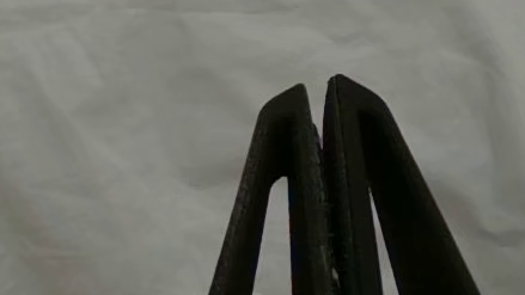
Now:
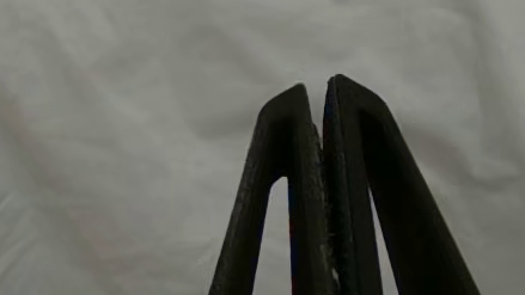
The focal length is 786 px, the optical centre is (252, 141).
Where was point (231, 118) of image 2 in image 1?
[222, 165]
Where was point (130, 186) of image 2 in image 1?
[115, 238]
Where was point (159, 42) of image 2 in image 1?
[146, 84]
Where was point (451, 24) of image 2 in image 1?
[460, 67]
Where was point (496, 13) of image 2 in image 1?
[509, 56]
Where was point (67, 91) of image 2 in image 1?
[47, 136]
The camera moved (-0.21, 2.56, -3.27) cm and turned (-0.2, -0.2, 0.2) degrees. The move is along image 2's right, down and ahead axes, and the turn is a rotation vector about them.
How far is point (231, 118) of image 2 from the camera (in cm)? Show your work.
Match in image 1: (222, 165)
Lens distortion: small
Corrected for the turn = (222, 165) rotated by (0.2, 0.2, -0.2) degrees = (225, 162)
Shift in y = 162 − 118 = 44 px
Pixels from centre = 162 − 141 = 21 px
Depth = (focal length × move down − pixels from centre × move ahead) ÷ shift = (786 × 2.56 − 21 × (-3.27)) ÷ 44 = (2012.16 − (-68.67)) ÷ 44 = 2080.83 ÷ 44 = 47.3 cm
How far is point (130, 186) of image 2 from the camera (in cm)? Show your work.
Match in image 1: (115, 238)
Lens distortion: small
Corrected for the turn = (115, 238) rotated by (0.2, 0.2, -0.2) degrees = (118, 236)
Shift in y = 236 − 186 = 50 px
Pixels from centre = 236 − 141 = 95 px
Depth = (focal length × move down − pixels from centre × move ahead) ÷ shift = (786 × 2.56 − 95 × (-3.27)) ÷ 50 = (2012.16 − (-310.65)) ÷ 50 = 2322.81 ÷ 50 = 46.5 cm
